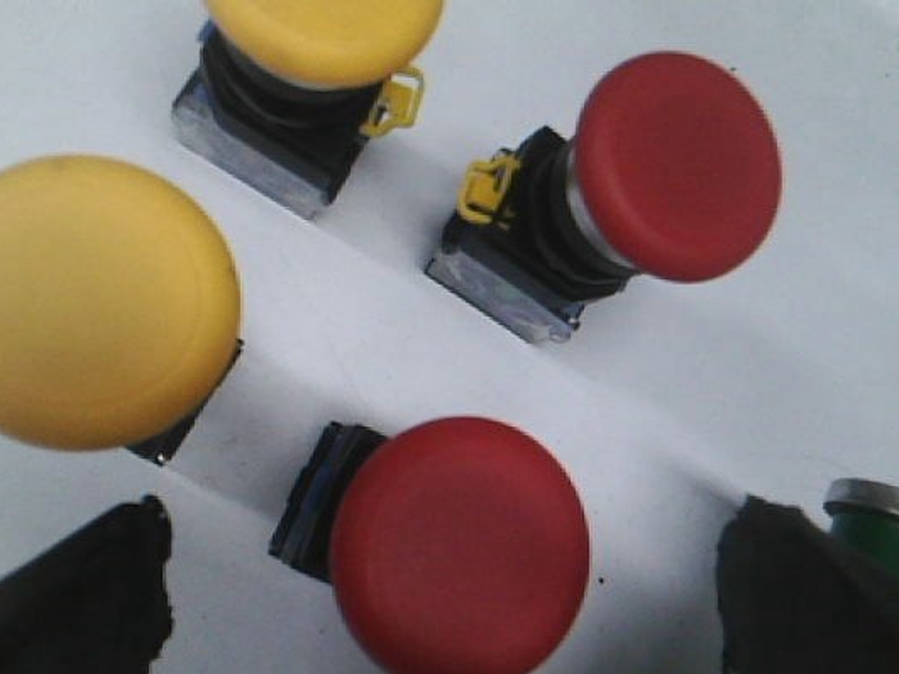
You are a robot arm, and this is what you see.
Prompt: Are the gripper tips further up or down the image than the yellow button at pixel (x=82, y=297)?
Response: down

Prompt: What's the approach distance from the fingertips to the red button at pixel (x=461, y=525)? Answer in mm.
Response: 8

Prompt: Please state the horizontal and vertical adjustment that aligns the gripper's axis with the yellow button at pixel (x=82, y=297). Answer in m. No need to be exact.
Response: 0.05 to the left and 0.04 up

